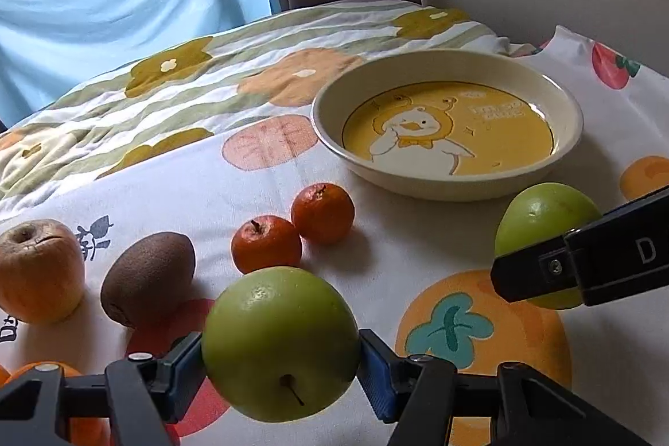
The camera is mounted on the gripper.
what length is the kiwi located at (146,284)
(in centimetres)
It's 6.5 cm long.
